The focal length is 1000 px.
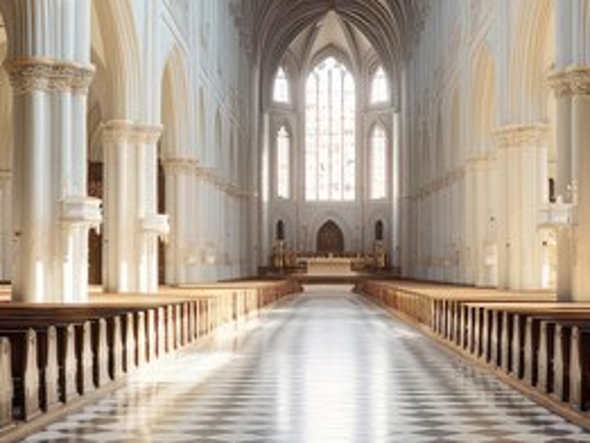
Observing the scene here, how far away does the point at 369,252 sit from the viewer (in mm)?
66465

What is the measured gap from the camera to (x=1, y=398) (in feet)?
27.2

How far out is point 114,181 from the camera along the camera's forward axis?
2400 centimetres

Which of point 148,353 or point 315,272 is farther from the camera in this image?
point 315,272

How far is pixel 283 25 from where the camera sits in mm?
62144

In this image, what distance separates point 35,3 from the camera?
17.3 m

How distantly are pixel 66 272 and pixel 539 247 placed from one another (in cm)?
1271

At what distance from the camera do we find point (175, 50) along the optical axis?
30435 millimetres

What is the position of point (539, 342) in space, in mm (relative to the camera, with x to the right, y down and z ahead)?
(2725, 1350, 11023)

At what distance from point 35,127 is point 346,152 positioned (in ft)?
169

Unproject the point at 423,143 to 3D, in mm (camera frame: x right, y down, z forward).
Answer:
(6023, -3631, 46542)

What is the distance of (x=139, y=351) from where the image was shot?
13.7m

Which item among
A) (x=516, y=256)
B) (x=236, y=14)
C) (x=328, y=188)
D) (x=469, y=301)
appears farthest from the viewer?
(x=328, y=188)

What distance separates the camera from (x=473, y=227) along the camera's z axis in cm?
3187

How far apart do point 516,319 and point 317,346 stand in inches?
214

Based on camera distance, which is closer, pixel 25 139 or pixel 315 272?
pixel 25 139

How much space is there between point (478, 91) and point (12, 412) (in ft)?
78.4

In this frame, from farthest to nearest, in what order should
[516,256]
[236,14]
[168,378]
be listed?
[236,14], [516,256], [168,378]

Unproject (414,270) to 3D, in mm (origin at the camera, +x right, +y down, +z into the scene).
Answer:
(6143, 2495, 50899)

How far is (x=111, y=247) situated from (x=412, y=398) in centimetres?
1445

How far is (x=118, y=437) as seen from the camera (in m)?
8.44

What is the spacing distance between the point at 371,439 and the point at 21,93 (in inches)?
455

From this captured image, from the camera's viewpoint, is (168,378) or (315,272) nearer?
(168,378)
